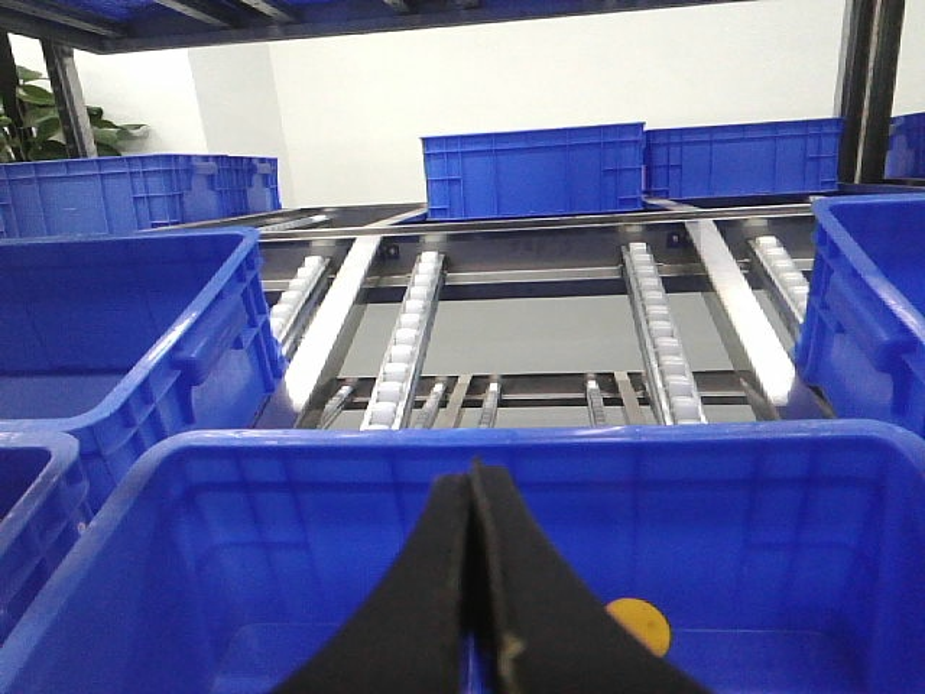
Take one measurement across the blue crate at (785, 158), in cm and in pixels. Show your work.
Physical span ≈ 16.7 cm
Edges: (742, 124), (746, 195)
Span in pixels = √((746 - 742)² + (195 - 124)²) = 71 px
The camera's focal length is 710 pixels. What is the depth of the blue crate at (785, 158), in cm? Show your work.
Distance = focal length × physical span / span in pixels = 710 × 16.7 / 71 = 167.0 cm
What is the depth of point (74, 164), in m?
1.46
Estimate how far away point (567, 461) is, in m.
0.40
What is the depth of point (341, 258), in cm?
108.7
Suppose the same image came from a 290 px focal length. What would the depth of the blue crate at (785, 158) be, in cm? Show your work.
Distance = focal length × physical span / span in pixels = 290 × 16.7 / 71 = 68.2 cm
